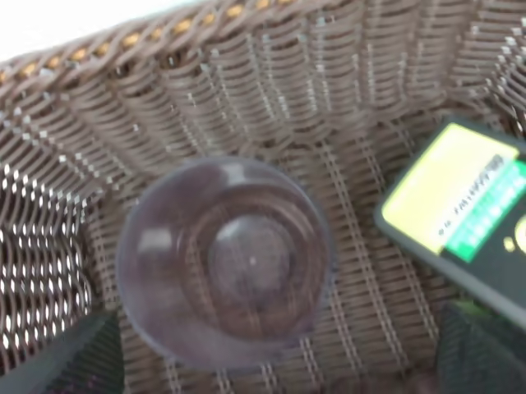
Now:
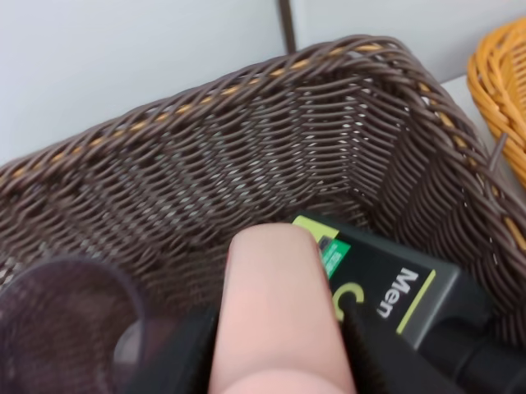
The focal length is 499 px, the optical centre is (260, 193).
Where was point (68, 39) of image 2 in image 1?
out of view
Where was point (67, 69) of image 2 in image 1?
out of view
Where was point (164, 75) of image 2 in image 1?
out of view
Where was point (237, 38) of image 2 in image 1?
out of view
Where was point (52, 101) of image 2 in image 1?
out of view
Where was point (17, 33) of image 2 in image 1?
out of view
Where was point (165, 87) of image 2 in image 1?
out of view
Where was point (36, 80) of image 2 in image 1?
out of view
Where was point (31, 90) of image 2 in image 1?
out of view
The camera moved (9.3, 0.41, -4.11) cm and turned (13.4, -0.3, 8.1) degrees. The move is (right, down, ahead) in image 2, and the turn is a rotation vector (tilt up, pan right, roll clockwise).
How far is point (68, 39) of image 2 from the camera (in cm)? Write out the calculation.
In image 1: out of view, so can't triangulate
Estimated depth ~ 36.9 cm
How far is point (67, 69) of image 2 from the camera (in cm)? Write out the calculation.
In image 1: out of view, so can't triangulate
Estimated depth ~ 38.4 cm
